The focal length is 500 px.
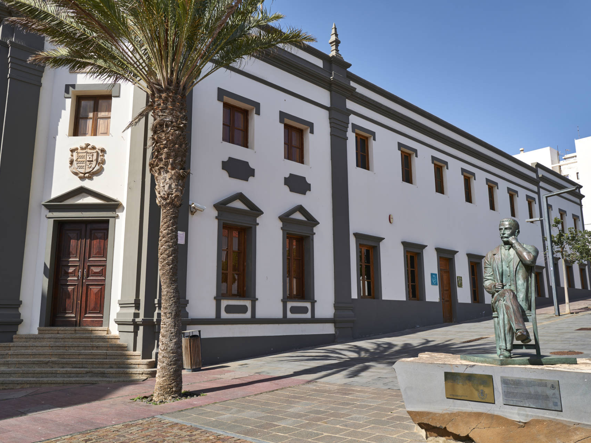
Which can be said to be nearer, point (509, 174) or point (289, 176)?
point (289, 176)

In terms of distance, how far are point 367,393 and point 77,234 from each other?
7.51 m

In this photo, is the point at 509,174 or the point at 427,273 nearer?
the point at 427,273

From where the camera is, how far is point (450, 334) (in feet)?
47.4

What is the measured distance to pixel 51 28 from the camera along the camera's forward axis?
28.7 feet

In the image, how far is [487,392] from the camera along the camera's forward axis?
4.81m

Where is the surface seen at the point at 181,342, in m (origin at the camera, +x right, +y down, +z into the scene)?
(-1.85, 1.96, 8.04)

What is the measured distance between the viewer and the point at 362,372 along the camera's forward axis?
30.8 feet

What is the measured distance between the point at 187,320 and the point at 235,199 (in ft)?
10.7

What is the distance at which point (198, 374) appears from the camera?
9.83m

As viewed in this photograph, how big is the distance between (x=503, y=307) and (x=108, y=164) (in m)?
9.24

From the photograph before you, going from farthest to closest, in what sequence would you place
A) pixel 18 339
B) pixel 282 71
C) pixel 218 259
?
1. pixel 282 71
2. pixel 218 259
3. pixel 18 339

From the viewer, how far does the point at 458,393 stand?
4.95 meters

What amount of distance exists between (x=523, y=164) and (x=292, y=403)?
77.6 feet

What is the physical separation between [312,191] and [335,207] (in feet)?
3.15

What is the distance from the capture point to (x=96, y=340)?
10.4m

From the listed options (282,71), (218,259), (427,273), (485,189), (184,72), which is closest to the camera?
(184,72)

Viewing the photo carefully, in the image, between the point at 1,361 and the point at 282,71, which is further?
the point at 282,71

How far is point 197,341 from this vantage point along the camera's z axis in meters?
10.1

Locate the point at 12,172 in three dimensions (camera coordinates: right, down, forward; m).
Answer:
(-6.17, -1.07, 10.68)

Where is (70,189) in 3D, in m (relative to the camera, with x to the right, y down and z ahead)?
(-5.15, -0.74, 11.23)

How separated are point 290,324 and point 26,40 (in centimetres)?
934

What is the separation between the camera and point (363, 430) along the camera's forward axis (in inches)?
220
